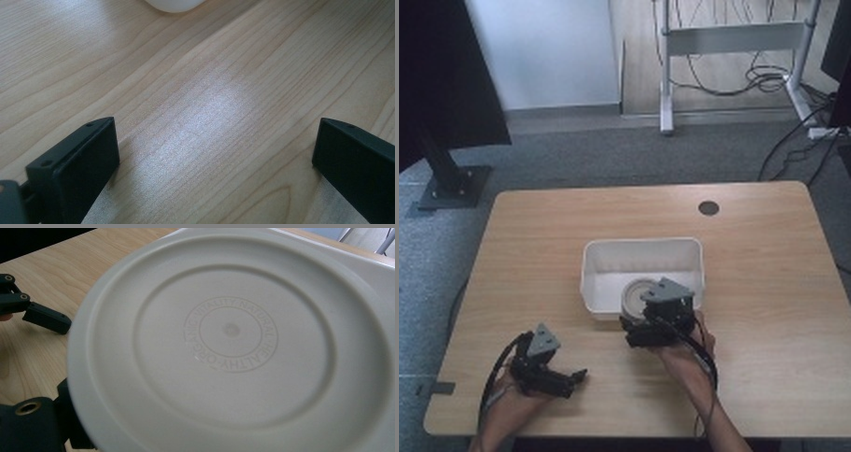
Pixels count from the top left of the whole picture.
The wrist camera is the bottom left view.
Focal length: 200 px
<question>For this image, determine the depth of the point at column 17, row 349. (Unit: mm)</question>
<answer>Approximately 216 millimetres.</answer>
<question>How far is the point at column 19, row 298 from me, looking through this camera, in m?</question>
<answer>Approximately 0.193 metres.</answer>
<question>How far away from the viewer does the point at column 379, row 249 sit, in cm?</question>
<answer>Approximately 142.5 centimetres.</answer>
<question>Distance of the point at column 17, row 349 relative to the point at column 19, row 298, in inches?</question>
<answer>Approximately 2.4 inches.</answer>
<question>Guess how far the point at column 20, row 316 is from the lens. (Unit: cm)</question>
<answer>Approximately 24.8 centimetres.</answer>
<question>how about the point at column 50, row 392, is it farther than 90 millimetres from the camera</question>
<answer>Yep.</answer>
